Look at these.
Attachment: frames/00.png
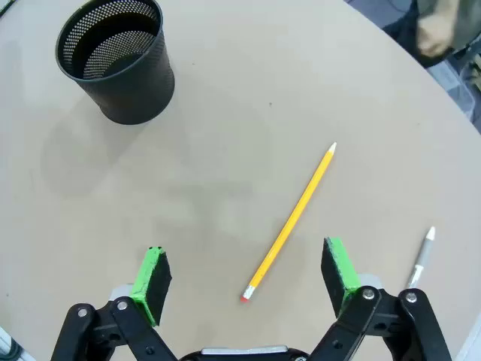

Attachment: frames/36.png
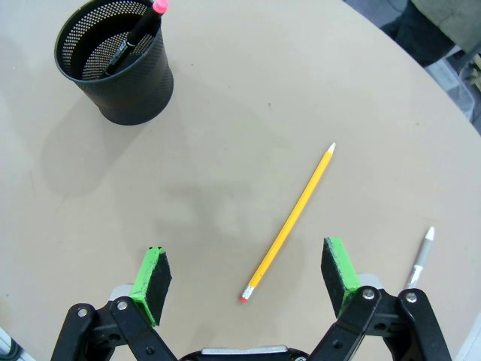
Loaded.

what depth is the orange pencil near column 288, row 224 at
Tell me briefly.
About 24.9 centimeters.

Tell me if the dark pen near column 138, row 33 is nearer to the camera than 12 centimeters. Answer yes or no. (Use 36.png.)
No.

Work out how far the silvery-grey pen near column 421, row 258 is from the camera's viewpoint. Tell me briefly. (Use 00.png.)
About 26.7 centimeters from the camera.

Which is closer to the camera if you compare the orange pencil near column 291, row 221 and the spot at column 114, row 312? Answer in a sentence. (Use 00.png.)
The spot at column 114, row 312 is closer to the camera.

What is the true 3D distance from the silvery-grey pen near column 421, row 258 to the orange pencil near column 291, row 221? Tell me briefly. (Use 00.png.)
Just about 17.7 centimeters.

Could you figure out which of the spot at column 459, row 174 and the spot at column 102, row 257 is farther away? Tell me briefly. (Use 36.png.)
Farther: the spot at column 459, row 174

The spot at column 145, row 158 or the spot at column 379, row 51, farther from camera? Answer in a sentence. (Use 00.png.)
That's the spot at column 379, row 51.

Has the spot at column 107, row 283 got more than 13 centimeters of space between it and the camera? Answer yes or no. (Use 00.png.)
Yes.

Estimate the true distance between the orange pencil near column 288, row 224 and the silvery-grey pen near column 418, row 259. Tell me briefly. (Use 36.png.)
roughly 17.6 centimeters

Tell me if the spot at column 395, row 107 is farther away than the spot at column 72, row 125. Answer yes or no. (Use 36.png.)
Yes.

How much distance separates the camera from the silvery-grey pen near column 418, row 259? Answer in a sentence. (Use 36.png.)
The depth is 26.8 centimeters.

